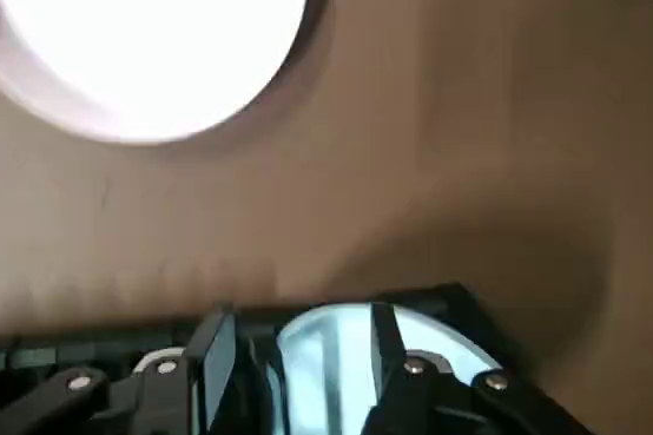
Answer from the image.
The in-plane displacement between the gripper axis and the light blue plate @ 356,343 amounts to 1 inch to the right and 3 inches down.
